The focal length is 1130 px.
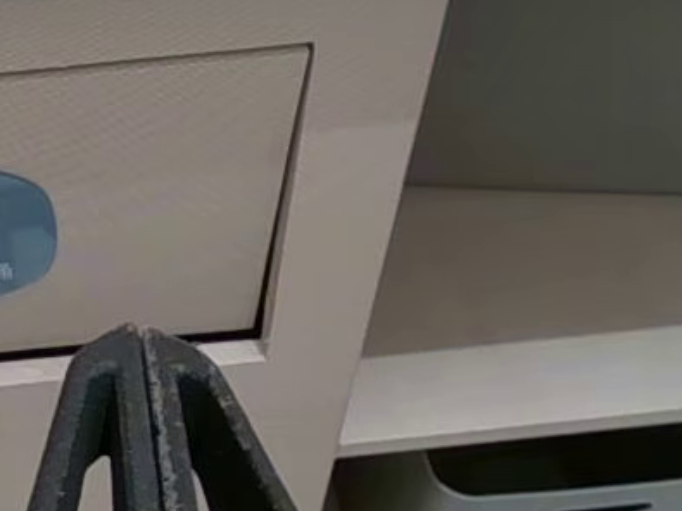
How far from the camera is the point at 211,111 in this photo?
1.620 feet

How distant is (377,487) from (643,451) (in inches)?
8.72

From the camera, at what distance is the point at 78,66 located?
456 mm

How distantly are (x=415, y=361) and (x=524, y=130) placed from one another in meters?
0.191

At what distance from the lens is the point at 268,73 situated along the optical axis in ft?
1.594

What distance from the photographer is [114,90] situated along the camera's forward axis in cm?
46.9

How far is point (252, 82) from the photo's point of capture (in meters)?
0.487

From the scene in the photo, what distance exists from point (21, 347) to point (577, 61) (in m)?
0.424

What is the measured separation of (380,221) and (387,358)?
23.5 centimetres

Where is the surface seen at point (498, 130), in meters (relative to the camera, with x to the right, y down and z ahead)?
(0.104, -0.086, 0.866)

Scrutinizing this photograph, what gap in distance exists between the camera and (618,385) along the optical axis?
2.626 feet

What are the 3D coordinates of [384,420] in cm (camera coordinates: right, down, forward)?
(2.6, 10.7, 75.4)

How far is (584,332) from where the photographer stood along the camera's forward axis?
829mm

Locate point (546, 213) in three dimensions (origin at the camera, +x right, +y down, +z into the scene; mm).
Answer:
(144, -28, 906)

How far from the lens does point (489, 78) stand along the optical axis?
0.828 meters

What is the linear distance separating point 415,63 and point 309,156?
0.197ft

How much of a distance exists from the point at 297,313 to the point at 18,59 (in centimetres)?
22.7

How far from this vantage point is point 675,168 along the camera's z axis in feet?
2.980
